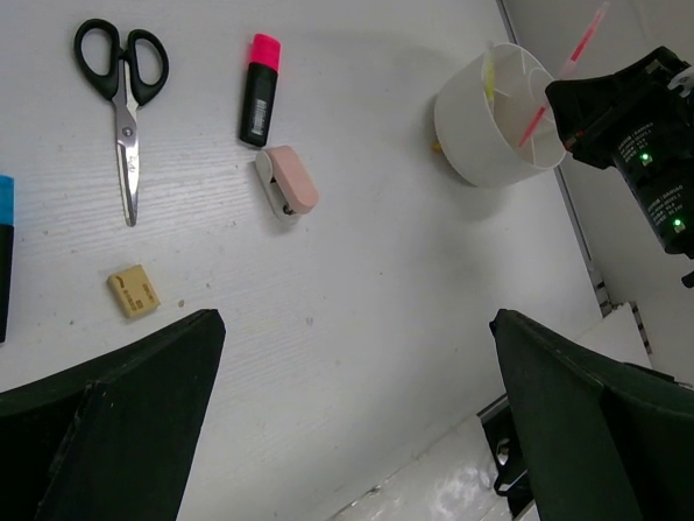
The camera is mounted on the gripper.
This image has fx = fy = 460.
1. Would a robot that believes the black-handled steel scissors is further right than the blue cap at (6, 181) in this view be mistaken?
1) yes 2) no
2
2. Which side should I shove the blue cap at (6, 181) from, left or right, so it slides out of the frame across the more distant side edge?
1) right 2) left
2
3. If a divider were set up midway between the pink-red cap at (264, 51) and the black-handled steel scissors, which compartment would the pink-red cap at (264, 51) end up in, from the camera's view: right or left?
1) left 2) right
2
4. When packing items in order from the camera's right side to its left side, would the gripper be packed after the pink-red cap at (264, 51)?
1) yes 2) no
2
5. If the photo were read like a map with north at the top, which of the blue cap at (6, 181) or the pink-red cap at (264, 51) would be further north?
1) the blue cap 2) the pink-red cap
2
